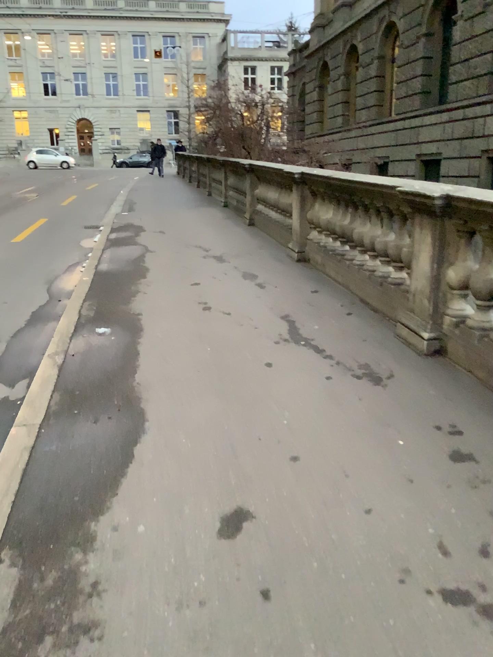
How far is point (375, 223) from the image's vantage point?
15.3ft

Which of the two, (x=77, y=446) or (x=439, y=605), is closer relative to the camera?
(x=439, y=605)

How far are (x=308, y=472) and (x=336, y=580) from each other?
63cm

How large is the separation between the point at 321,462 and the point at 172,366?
1421mm

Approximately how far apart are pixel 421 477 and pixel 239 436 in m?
0.90

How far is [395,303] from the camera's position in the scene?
4.07 meters

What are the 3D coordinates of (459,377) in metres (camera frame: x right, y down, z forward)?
(1.30, 0.34, 3.29)

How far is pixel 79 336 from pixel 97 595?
106 inches

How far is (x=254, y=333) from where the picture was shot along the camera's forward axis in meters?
4.15

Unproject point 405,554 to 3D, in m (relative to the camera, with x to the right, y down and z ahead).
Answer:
(0.58, 0.84, 1.95)

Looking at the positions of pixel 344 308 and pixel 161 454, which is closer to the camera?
pixel 161 454

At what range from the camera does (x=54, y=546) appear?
2.05 m

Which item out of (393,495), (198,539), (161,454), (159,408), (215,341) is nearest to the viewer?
(198,539)

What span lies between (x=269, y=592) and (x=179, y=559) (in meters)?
0.36

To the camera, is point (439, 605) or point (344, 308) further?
point (344, 308)

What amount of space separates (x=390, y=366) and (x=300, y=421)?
2.91ft

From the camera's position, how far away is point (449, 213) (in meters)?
3.44

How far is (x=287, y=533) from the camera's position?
82.1 inches

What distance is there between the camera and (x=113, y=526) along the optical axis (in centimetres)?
216

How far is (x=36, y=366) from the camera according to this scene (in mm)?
3877

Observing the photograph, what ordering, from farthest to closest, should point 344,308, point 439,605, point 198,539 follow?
point 344,308 > point 198,539 > point 439,605

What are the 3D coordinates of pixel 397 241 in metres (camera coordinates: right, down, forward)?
(1.17, -0.62, 4.18)

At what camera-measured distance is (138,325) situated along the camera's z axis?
440 cm
